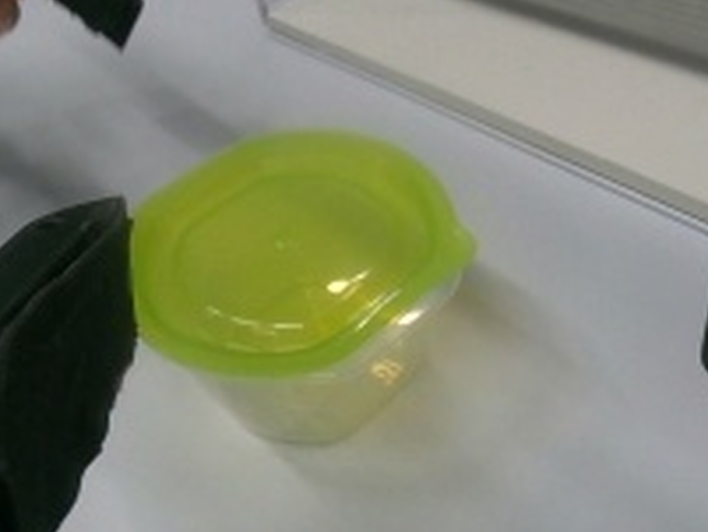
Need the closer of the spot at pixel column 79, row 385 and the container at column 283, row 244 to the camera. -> the spot at pixel column 79, row 385
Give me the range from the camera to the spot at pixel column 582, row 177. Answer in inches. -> approximately 12.8 inches
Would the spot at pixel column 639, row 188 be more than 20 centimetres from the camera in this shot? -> yes
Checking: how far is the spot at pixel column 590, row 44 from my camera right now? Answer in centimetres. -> approximately 37.4 centimetres
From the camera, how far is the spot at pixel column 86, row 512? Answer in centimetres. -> approximately 25.0 centimetres
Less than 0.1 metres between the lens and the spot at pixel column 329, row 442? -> no
